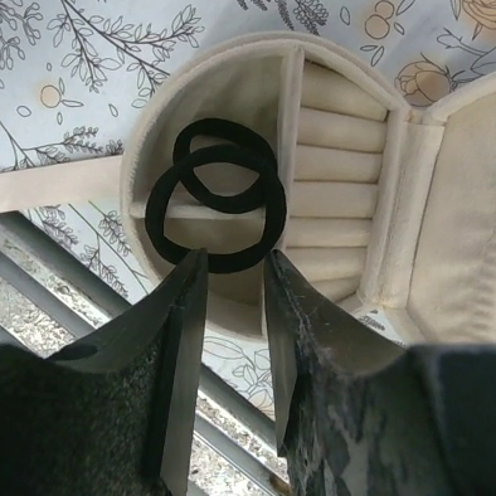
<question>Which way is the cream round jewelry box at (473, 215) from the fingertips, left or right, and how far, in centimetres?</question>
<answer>Something like 7.1 centimetres right.</answer>
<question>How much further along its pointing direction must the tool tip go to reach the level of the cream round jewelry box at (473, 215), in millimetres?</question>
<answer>Looks like 9 millimetres.</answer>
